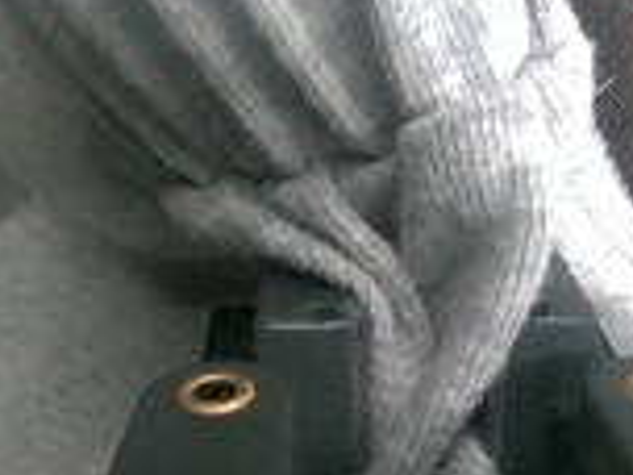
distance the spot at pixel (510, 231) and the spot at pixel (397, 385)
In centimeters, please.
Answer: about 2 cm
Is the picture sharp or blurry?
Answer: Rather blurry
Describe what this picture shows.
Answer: A close-up of grey ribbed knit fabric gathered and twisted between dark gripper parts, one of which has a brass-coloured ring around a hole.
How far is the spot at pixel (530, 77) to the garment seen at (397, 331) in centimeters?
Answer: about 3 cm
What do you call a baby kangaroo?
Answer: A joey
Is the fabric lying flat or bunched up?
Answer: Bunched up and twisted
what depth is the garment seen at (397, 331) at
In centimeters, please.
Answer: about 9 cm
